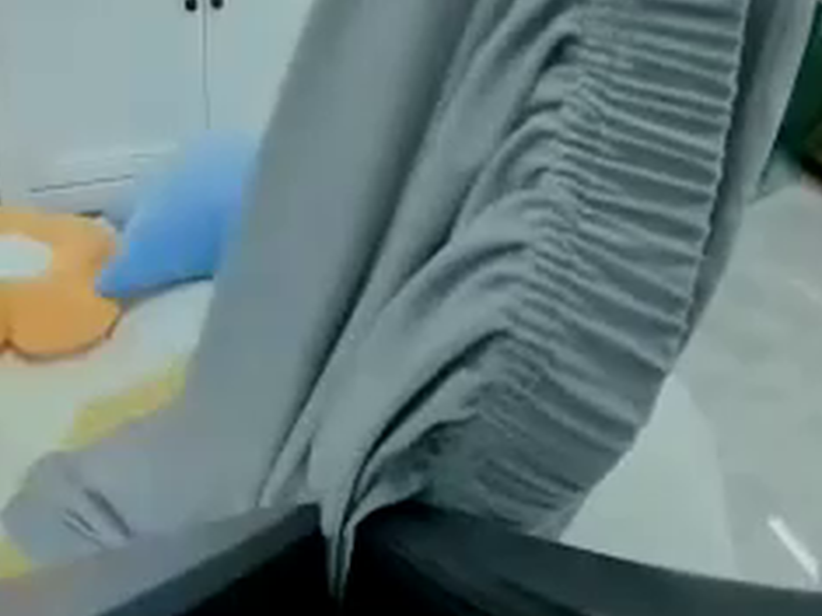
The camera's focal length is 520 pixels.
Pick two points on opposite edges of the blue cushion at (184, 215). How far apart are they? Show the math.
Actual size ≈ 21.3 cm
Edge pixels: (152, 292), (221, 131)
Size in pixels = sqrt((221 - 152)^2 + (292 - 131)^2) = 175 px
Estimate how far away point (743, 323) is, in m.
0.907
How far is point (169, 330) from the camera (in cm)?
56.6
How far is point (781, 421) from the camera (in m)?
0.709
